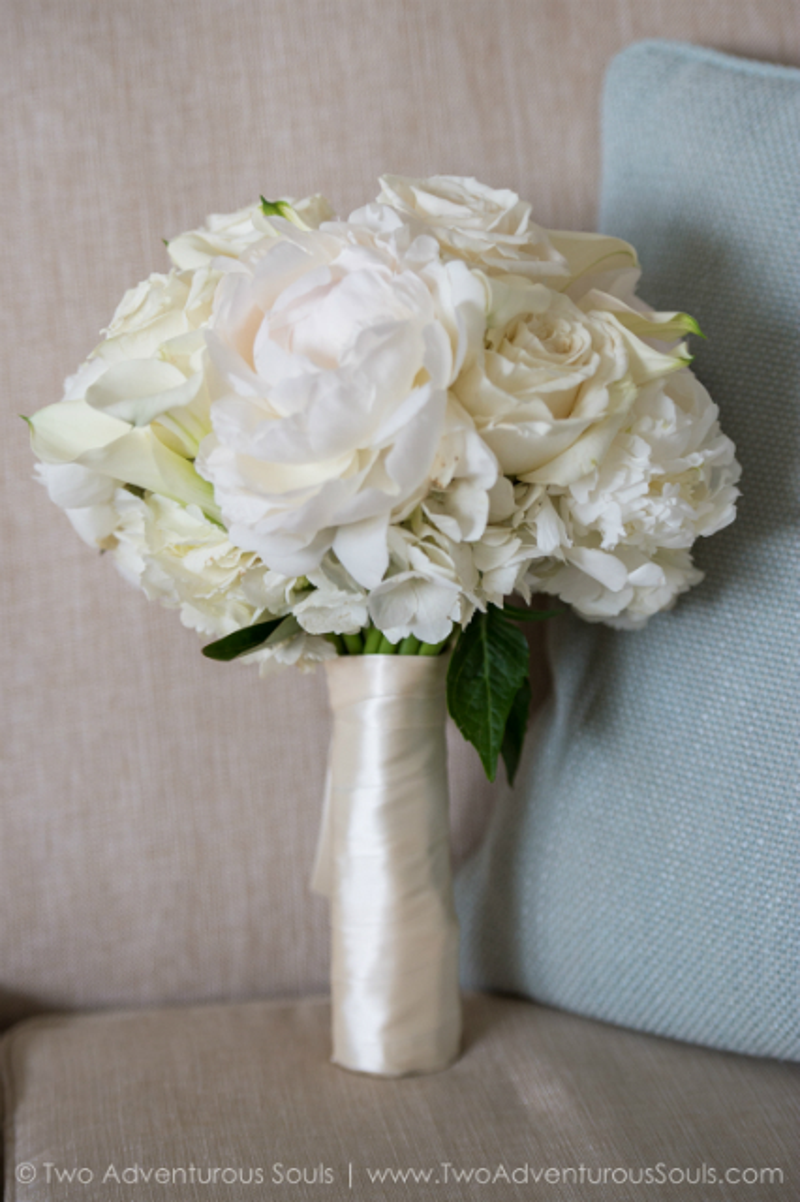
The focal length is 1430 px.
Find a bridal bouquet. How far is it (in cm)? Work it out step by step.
Pixel: (389, 508)
Opposite edges: (389, 177), (404, 1071)
Span in the image = sqrt((404 - 389)^2 + (1071 - 177)^2) = 894 px
Real span ≈ 30.5 cm
Distance = focal length * real span / span in the image = 1430 * 30.5 / 894 = 48.8 cm
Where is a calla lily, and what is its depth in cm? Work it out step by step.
Pixel: (117, 453)
Opposite edges: (30, 417), (213, 494)
Span in the image = sqrt((213 - 30)^2 + (494 - 417)^2) = 199 px
Real span ≈ 6.8 cm
Distance = focal length * real span / span in the image = 1430 * 6.8 / 199 = 48.9 cm
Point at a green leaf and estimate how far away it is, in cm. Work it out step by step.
Pixel: (487, 682)
Opposite edges: (489, 778), (492, 605)
Span in the image = sqrt((492 - 489)^2 + (778 - 605)^2) = 173 px
Real span ≈ 6.5 cm
Distance = focal length * real span / span in the image = 1430 * 6.5 / 173 = 53.7 cm
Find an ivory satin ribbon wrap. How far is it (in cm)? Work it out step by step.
Pixel: (391, 866)
Opposite edges: (384, 656), (395, 1073)
Span in the image = sqrt((395 - 384)^2 + (1073 - 656)^2) = 417 px
Real span ≈ 16.8 cm
Distance = focal length * real span / span in the image = 1430 * 16.8 / 417 = 57.6 cm
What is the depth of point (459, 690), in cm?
54.1
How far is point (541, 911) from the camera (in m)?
0.63
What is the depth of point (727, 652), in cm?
58.7
